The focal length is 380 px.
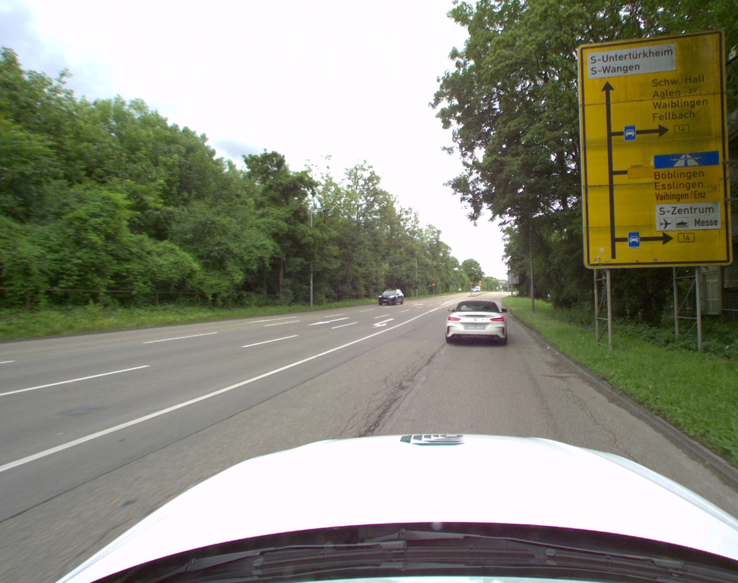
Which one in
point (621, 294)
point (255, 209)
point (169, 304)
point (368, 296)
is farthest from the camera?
point (368, 296)

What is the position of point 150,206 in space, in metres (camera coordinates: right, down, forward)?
(-11.25, -4.46, 22.30)

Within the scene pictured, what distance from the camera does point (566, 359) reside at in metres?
8.19

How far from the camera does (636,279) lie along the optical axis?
12395mm

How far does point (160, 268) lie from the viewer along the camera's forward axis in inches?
763

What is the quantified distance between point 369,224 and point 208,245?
1803 cm

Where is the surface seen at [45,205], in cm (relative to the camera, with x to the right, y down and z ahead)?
(-1316, -354, 1822)

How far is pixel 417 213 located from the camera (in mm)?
60636

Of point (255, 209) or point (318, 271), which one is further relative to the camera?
point (318, 271)

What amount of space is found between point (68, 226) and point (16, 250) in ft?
6.10

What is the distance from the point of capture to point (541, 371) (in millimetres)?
7125

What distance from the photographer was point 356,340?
12688 mm

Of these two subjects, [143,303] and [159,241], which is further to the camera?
[159,241]

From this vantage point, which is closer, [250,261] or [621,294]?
[621,294]

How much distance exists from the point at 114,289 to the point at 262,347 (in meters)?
10.8

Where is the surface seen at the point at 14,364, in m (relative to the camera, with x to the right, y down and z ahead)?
(-7.10, 1.48, 9.12)

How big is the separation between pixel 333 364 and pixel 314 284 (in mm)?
25904

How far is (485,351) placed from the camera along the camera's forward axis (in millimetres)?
9706

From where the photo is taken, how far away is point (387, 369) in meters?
7.72

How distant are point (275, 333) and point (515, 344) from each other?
8729mm

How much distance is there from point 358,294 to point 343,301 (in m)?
5.75

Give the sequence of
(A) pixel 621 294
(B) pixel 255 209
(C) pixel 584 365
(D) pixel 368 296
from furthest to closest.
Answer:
(D) pixel 368 296, (B) pixel 255 209, (A) pixel 621 294, (C) pixel 584 365

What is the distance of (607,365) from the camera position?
6.20 metres
